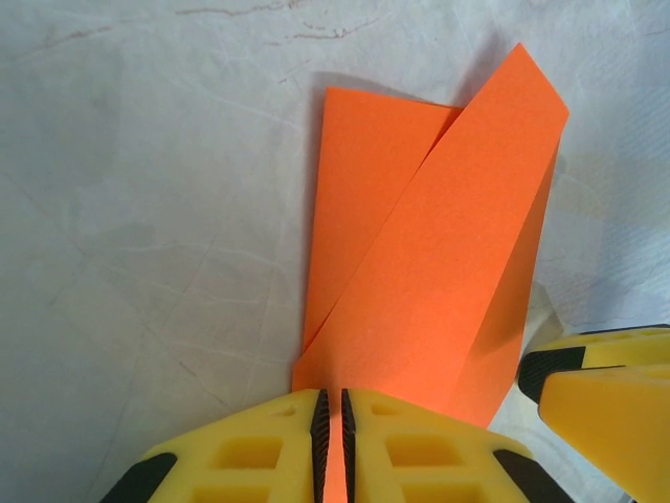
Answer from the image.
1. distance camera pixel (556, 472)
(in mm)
Approximately 215 millimeters.
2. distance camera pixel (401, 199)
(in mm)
Approximately 90 millimeters.
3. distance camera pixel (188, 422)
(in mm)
Approximately 75 millimeters.
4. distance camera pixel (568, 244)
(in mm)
Approximately 152 millimeters.
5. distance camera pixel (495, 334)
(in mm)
Approximately 134 millimeters.
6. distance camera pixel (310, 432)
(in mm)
Approximately 68 millimeters.
